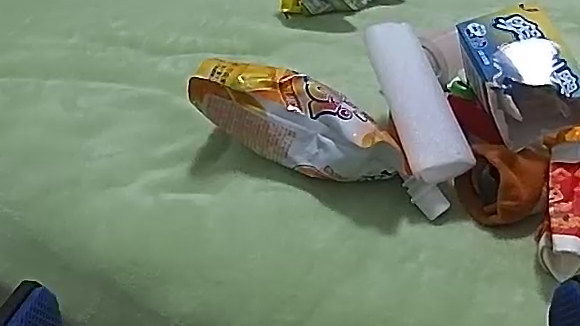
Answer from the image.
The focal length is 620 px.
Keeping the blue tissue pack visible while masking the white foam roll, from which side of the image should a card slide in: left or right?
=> Left.
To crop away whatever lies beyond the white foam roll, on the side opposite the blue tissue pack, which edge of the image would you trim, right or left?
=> Left.
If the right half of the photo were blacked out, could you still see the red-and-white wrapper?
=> No.
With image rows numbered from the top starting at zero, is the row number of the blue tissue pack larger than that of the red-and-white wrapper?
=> No.
